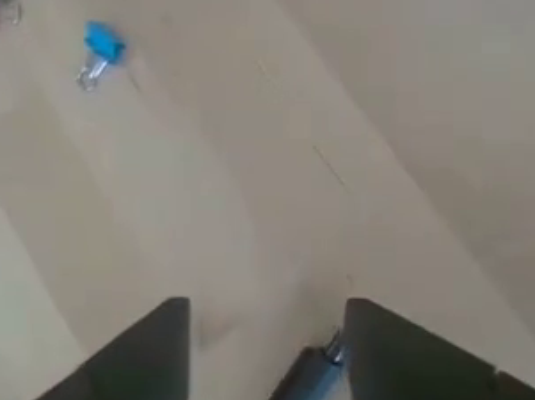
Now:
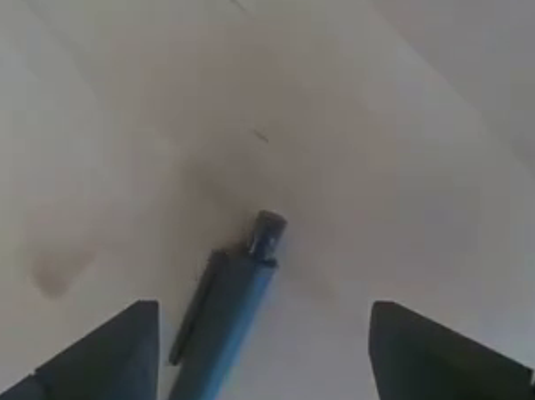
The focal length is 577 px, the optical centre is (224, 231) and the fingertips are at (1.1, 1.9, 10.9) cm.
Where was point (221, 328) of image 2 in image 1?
[297, 399]
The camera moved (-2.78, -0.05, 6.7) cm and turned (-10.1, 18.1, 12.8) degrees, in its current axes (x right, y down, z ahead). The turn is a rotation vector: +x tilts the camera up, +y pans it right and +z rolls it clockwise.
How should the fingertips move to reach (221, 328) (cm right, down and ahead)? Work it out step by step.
Match in image 1: (297, 399)
Lens distortion: small
Corrected for the turn = (297, 399) rotated by (10.1, -18.1, -12.8) degrees = (138, 294)
Disparity in x = 138 − 221 = -83 px
Pixels from centre = 138 − 224 = -86 px
Depth = (focal length × move right − pixels from centre × move ahead) ÷ disparity = (577 × (-2.78) − (-86) × 6.7) ÷ (-83) = (-1604.06 − (-576.2)) ÷ (-83) = -1027.86 ÷ (-83) = 12.4 cm
Right of the camera = (x − centre x) × depth ÷ focal length = (221 − 224) × 12.4 ÷ 577 = -0.1 cm
Down from the camera = (y − centre y) × depth ÷ focal length = (328 − 231) × 12.4 ÷ 577 = 2.1 cm
From the fingertips = (right, down, depth) − fingertips = (-0.1, 2.1, 12.4) − (1.1, 1.9, 10.9) = (-1.2, 0.2, 1.5) cm
Would closing now pinch that exact spot? maybe
